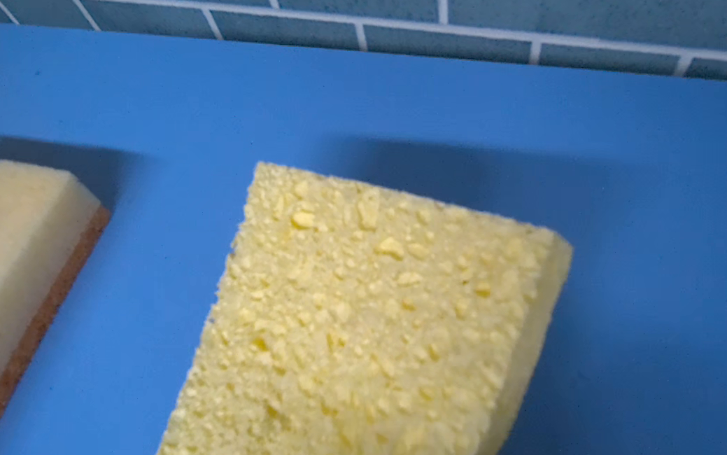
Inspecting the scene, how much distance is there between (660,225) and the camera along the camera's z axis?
13.0 cm

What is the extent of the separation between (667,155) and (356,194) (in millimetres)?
103

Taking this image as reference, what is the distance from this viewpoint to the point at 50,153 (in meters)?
0.188

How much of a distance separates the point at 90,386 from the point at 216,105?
0.327 feet

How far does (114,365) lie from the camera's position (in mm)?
140

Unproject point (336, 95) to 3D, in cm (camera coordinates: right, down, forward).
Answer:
(-0.9, -4.4, 17.8)

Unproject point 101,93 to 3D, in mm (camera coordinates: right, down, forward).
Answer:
(-102, -48, 200)

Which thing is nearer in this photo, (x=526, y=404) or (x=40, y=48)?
(x=526, y=404)

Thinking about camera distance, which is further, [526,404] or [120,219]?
[120,219]

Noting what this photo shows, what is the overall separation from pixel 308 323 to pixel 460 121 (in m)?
0.095

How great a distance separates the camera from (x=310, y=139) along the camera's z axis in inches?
6.67

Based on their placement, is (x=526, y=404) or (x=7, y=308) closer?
(x=526, y=404)

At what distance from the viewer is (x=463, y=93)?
16.7 cm

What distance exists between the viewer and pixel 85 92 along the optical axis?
0.663 ft

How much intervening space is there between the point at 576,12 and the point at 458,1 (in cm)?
7.2

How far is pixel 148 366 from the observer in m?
0.138

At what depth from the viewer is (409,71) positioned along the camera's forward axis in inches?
6.97

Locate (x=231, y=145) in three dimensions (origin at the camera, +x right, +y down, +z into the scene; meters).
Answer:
(-0.045, -0.026, 0.174)

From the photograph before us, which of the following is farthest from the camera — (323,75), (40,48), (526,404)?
(40,48)

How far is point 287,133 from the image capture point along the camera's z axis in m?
0.173

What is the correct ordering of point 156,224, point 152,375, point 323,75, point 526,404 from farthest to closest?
point 323,75 > point 156,224 > point 152,375 > point 526,404

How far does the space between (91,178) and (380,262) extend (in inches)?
5.15

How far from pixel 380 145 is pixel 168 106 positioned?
86 millimetres
